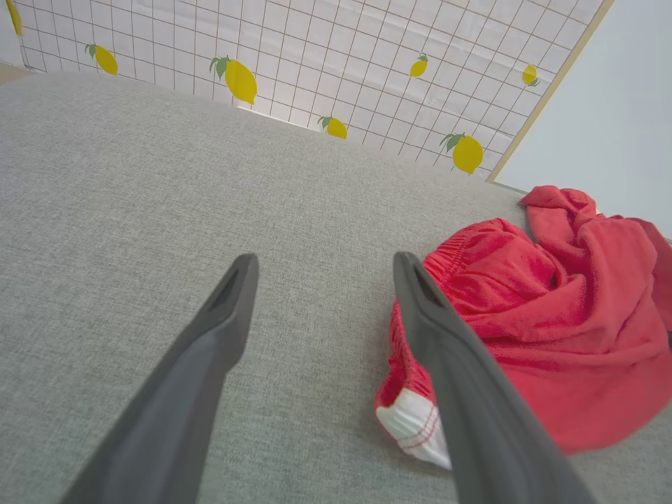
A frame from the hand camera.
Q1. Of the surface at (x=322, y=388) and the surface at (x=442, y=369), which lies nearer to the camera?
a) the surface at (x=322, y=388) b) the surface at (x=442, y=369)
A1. b)

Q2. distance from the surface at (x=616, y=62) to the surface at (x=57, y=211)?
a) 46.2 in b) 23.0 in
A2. a)

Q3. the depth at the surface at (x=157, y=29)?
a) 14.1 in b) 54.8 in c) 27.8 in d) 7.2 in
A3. c)

